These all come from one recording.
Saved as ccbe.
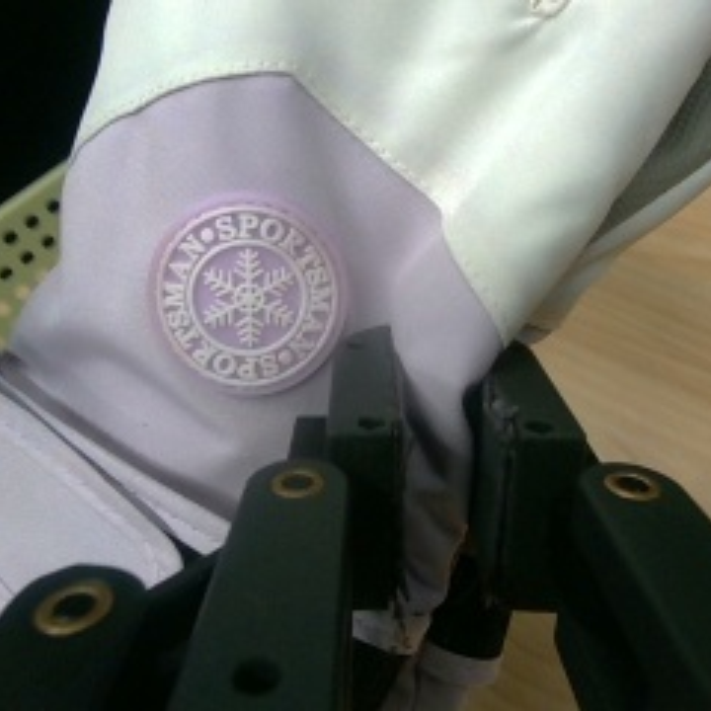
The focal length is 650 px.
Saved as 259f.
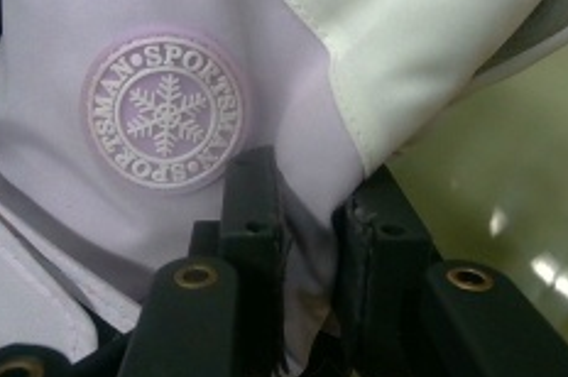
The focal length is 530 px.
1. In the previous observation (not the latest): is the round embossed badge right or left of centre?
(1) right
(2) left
(2) left
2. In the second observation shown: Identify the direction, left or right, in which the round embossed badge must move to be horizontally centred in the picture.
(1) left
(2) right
(2) right
